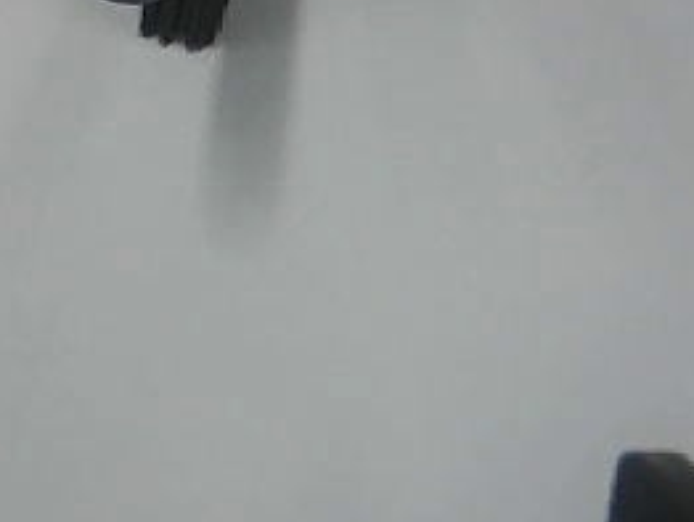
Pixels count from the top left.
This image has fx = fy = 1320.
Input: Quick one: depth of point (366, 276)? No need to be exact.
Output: 49 cm
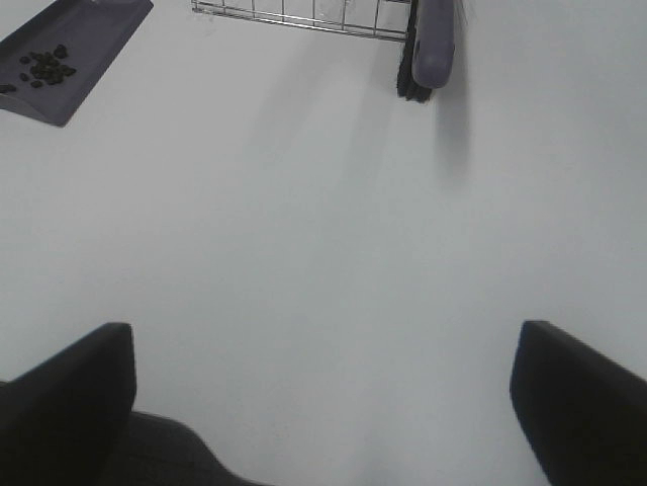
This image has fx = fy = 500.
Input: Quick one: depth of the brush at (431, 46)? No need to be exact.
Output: 36 cm
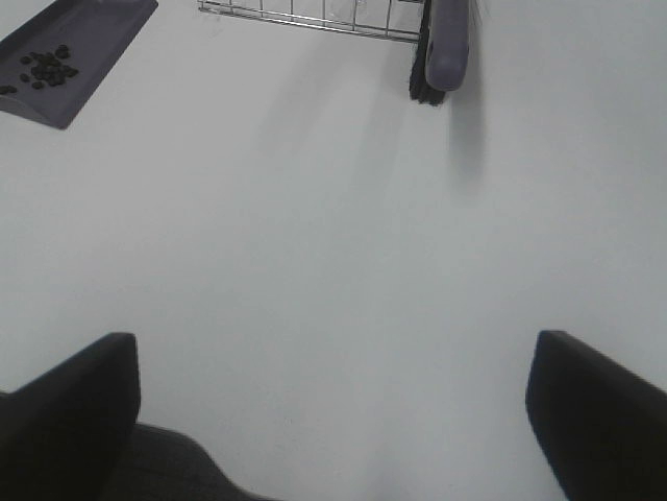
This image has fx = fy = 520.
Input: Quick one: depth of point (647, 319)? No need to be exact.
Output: 39 cm
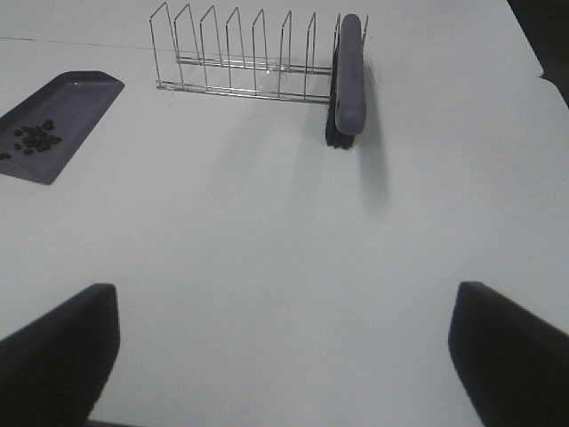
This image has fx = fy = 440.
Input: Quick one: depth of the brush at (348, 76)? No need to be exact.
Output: 45 cm
